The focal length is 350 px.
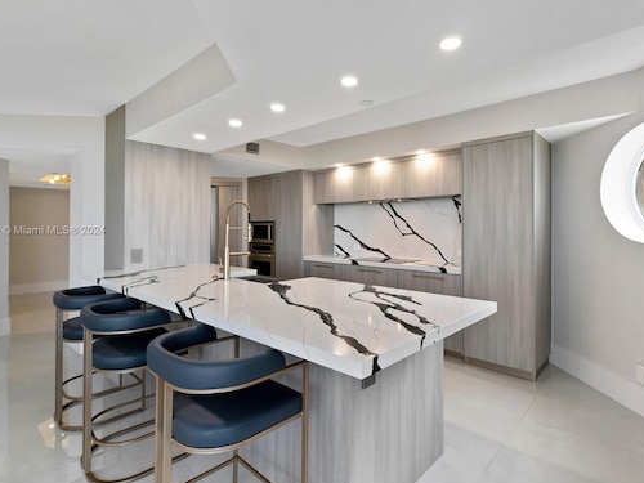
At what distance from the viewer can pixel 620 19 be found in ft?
4.30

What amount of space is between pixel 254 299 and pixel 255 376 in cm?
71

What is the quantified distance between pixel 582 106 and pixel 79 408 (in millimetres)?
4491

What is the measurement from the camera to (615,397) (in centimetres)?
257

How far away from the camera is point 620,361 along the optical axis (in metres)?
2.56

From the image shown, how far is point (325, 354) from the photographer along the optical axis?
117 centimetres

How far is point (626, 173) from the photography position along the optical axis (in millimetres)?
2649

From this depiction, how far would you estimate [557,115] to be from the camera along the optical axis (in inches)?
105

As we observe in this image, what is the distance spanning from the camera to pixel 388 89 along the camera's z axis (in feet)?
7.12

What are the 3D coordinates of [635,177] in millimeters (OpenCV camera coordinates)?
(2564, -526, 2623)

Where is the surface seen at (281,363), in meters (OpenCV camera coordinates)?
(-0.15, 0.48, 1.42)

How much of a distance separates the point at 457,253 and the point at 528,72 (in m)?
2.05

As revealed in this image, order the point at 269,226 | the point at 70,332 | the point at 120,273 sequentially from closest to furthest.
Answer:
the point at 70,332 < the point at 120,273 < the point at 269,226

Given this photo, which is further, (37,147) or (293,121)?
(37,147)

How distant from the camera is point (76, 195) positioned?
4031 mm

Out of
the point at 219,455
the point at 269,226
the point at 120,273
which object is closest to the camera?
the point at 219,455

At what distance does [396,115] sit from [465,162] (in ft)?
2.71

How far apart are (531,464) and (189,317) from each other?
6.67 ft

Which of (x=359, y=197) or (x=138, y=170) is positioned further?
(x=359, y=197)

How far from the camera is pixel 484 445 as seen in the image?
211cm

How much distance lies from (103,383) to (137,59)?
2.64 meters

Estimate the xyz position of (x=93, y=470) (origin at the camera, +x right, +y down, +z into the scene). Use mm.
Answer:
(-1234, 1248, 2078)

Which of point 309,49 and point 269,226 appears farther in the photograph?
point 269,226
